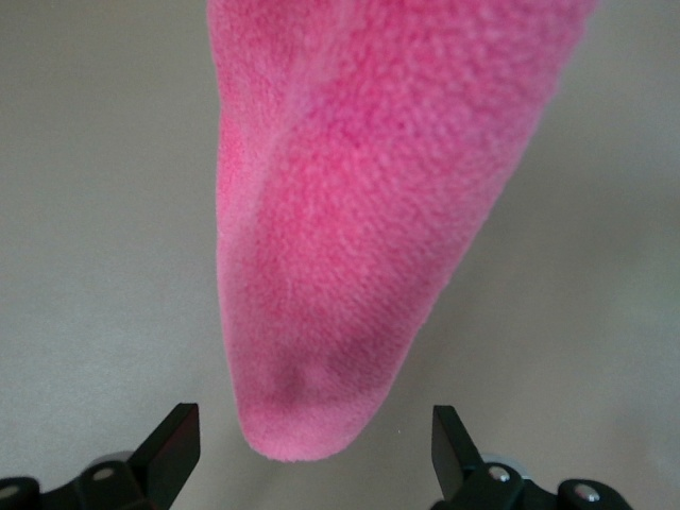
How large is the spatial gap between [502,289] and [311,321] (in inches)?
11.14

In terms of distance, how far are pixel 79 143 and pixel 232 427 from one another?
252 millimetres

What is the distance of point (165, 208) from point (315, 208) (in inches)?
8.96

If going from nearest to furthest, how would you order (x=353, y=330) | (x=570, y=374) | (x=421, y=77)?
(x=421, y=77) → (x=353, y=330) → (x=570, y=374)

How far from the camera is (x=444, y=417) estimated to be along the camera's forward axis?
13.8 centimetres

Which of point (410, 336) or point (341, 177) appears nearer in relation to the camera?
point (341, 177)

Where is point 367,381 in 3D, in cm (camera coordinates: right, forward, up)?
(1.0, 17.8, -5.3)

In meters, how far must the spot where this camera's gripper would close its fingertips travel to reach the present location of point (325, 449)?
0.053

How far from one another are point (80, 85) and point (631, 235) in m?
0.570

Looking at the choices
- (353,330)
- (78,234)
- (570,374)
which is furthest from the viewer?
(570,374)

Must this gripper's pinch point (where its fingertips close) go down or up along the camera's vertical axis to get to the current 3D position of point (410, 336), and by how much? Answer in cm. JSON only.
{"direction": "up", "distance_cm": 3.1}

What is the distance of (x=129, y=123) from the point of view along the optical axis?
33.9 cm

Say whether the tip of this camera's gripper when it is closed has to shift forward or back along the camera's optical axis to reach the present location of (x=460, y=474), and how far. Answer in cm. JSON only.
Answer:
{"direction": "back", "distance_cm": 4.9}

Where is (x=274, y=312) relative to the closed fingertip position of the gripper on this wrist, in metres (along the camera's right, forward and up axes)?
(-0.019, 0.012, 0.039)

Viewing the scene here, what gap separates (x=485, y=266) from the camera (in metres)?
0.398

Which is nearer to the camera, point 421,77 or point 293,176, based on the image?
point 421,77

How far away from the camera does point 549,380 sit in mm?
385

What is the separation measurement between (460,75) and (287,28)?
6.5cm

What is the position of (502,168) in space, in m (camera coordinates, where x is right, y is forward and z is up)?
(0.047, 0.121, 0.027)

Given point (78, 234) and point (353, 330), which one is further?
point (78, 234)

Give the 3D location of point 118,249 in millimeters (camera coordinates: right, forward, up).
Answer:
(-171, 312, 8)

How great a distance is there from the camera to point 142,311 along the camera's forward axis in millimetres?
306

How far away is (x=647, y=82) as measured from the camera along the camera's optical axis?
0.541 meters

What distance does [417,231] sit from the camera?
5.23 inches

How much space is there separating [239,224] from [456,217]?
9.4 centimetres

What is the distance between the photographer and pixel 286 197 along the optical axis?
6.01 inches

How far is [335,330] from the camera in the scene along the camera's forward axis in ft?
0.536
